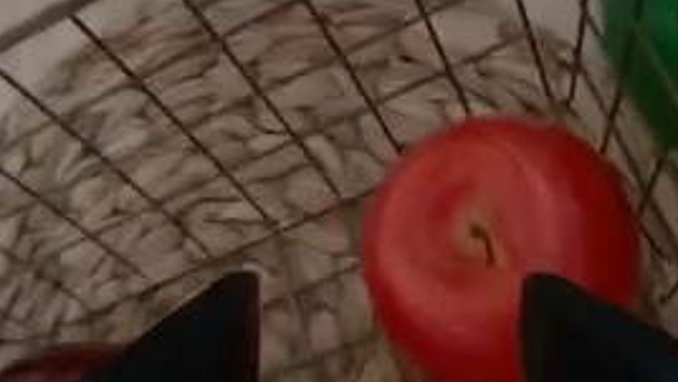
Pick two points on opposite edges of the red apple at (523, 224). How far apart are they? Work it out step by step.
True size: about 7.7 cm
Opposite edges: (390, 339), (601, 158)
Size in pixels = sqrt((601 - 390)^2 + (339 - 158)^2) = 278 px
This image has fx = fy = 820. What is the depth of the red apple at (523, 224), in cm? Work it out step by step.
Distance from the camera = focal length * true size / size in pixels = 820 * 7.7 / 278 = 22.7 cm
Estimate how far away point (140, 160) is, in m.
0.36
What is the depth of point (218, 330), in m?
0.09
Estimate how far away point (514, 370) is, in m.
0.22
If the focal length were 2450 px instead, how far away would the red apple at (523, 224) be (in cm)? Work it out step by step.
Distance from the camera = focal length * true size / size in pixels = 2450 * 7.7 / 278 = 67.9 cm
